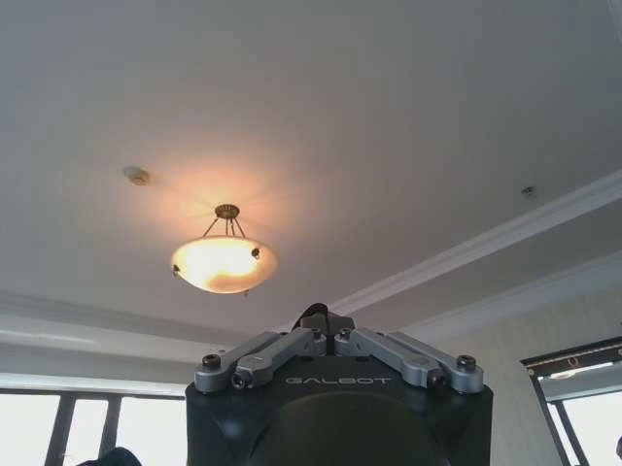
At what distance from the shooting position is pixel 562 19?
1.37m

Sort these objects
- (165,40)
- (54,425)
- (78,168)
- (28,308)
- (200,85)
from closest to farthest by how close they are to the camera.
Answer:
(165,40) → (200,85) → (78,168) → (28,308) → (54,425)

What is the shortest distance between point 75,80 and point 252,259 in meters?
0.99

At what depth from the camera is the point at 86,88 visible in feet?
4.70

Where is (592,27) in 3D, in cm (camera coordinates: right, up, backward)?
(106.1, 77.8, -140.6)

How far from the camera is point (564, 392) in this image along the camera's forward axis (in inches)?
112.40

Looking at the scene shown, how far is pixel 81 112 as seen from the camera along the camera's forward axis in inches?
59.76

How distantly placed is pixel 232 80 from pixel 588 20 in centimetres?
132.9

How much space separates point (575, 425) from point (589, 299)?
0.95 metres

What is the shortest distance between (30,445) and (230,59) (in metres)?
3.44

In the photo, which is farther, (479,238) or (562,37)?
(479,238)

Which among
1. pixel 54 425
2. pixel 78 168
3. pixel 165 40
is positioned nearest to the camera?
pixel 165 40

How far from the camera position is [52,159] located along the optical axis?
67.01 inches

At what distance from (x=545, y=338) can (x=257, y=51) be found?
3098 mm

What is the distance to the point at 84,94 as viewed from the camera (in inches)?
57.33

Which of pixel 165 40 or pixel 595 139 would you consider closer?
pixel 165 40

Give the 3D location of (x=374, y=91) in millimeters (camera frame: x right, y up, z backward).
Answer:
(281, 598, -1567)

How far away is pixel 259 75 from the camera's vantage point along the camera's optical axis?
57.36 inches

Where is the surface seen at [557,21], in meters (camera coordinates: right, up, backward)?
(0.913, 0.784, -1.376)

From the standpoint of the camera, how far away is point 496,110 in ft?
5.62

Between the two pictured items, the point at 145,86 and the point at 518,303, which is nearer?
the point at 145,86

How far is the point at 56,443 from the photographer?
3.15 m

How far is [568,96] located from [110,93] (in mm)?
1934
